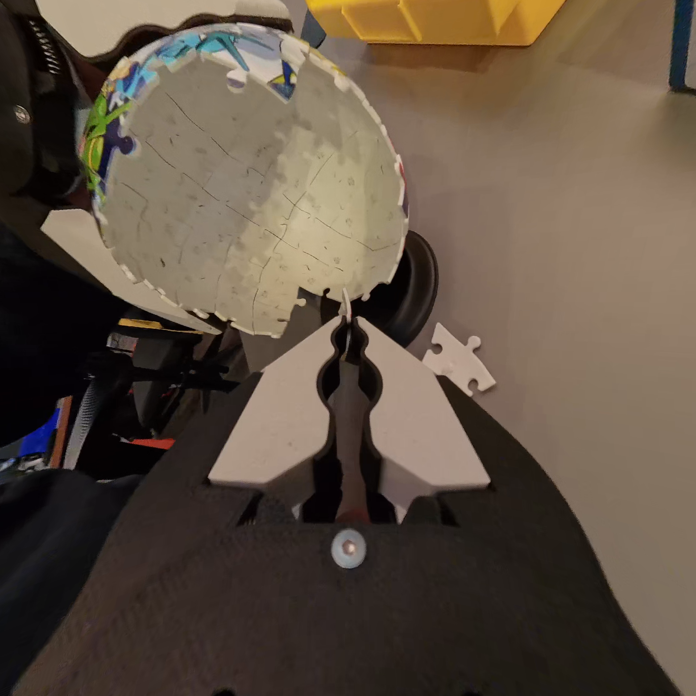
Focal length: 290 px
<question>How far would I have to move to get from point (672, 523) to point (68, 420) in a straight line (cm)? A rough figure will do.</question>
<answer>207</answer>
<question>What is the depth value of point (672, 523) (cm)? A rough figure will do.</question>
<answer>9</answer>
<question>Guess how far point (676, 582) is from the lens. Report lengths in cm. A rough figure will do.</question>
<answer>8</answer>
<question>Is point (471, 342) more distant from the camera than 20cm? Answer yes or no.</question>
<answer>No.</answer>
